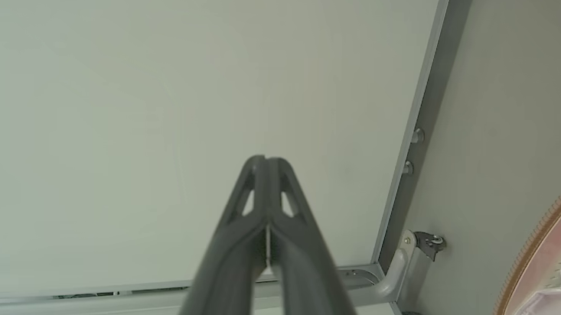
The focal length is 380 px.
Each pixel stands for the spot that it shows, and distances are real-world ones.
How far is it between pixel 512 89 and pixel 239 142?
0.518 m

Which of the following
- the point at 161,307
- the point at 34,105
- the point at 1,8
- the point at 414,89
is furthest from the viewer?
the point at 161,307

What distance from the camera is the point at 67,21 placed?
616mm

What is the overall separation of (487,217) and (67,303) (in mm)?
980

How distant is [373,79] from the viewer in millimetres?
787

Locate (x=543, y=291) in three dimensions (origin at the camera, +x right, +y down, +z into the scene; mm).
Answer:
(319, 163, 466)

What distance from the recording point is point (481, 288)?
0.767 metres

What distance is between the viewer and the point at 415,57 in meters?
0.773

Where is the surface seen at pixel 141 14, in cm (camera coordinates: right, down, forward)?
(-24.1, -24.9, 64.2)

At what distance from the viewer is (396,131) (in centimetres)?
86.7

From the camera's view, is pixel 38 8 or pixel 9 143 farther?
pixel 9 143

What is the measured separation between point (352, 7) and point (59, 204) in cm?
73.4

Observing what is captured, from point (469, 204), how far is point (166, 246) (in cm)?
70.3

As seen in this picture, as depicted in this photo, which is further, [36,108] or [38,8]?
[36,108]

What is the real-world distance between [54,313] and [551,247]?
101.9cm

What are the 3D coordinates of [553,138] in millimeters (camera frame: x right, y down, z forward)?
(418, -29, 595)

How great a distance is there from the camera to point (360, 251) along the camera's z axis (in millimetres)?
1085

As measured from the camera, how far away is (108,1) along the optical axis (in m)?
0.617

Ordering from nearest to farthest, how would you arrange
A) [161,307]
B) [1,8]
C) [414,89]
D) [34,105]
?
[1,8], [34,105], [414,89], [161,307]

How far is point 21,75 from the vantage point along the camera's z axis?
0.641 meters

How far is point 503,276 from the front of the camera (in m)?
0.703

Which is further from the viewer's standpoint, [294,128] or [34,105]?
[294,128]

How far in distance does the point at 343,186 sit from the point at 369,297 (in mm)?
302
